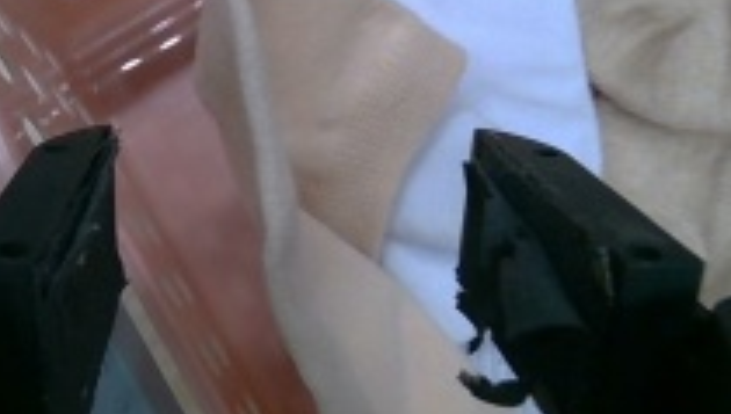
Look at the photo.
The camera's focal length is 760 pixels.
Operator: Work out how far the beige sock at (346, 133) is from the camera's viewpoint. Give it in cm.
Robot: 15.4
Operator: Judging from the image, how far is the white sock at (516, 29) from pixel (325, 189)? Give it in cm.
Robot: 6.4
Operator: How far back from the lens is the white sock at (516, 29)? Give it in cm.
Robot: 18.3
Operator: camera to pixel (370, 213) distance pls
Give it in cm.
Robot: 16.2
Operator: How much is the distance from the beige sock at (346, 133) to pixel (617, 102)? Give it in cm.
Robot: 7.0
